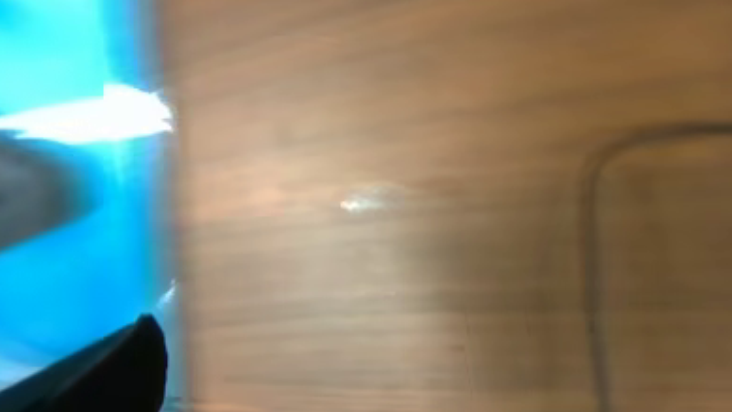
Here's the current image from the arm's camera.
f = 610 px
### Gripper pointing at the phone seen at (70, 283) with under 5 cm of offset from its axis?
nope

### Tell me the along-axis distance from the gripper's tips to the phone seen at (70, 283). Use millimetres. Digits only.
38

